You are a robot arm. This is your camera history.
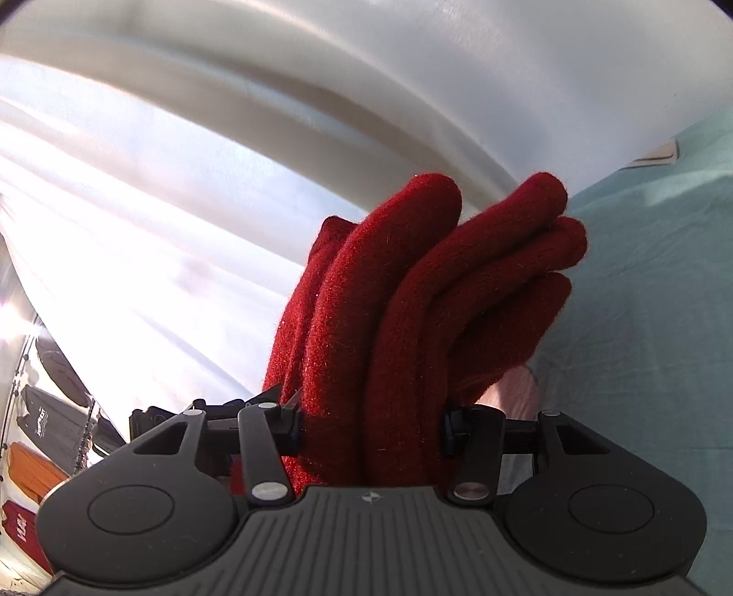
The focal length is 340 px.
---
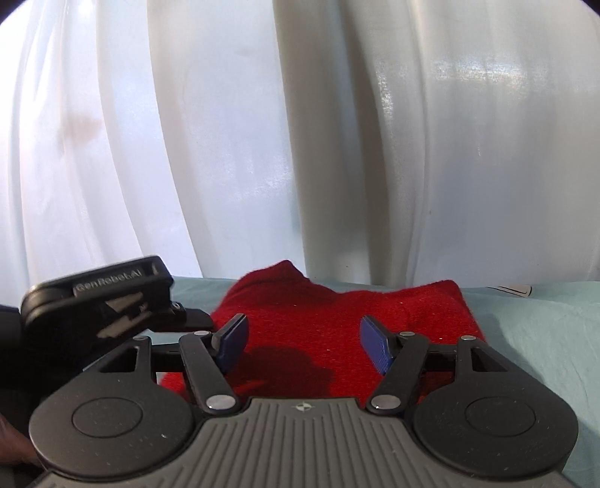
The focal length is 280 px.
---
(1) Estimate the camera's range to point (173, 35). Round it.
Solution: 13 inches
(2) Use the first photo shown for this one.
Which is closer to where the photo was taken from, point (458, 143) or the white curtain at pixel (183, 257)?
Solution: point (458, 143)
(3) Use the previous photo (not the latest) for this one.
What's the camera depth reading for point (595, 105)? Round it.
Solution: 9 inches
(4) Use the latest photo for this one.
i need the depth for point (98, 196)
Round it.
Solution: 22 inches
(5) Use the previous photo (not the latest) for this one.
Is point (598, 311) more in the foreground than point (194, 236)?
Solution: yes
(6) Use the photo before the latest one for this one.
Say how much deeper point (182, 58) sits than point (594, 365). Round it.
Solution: 2 inches
